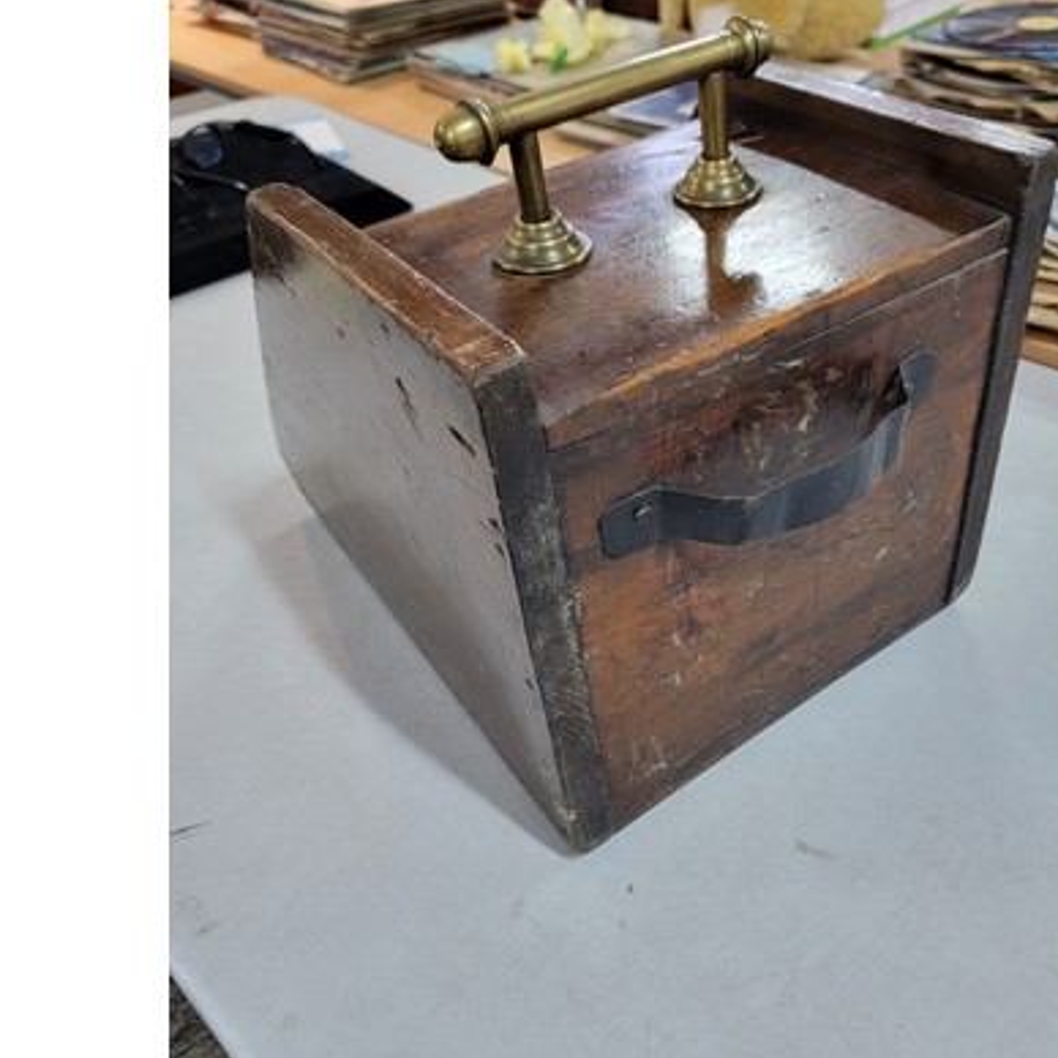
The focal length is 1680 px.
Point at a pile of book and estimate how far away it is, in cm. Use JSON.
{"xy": [353, 1], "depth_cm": 163.3}
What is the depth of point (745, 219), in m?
0.90
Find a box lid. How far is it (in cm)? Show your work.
Location: (691, 268)
Opposite edges: (456, 301), (1002, 219)
Size in pixels = √((1002 - 456)² + (301 - 219)²) = 552 px
Actual size ≈ 28.5 cm
Depth = focal length × actual size / size in pixels = 1680 × 28.5 / 552 = 86.7 cm
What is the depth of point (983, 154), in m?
0.89
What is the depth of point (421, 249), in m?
0.90
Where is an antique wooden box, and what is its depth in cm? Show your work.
Location: (661, 421)
Opposite edges: (361, 568), (1043, 224)
Size in pixels = √((1043 - 361)² + (568 - 224)²) = 764 px
Actual size ≈ 39.7 cm
Depth = focal length × actual size / size in pixels = 1680 × 39.7 / 764 = 87.3 cm
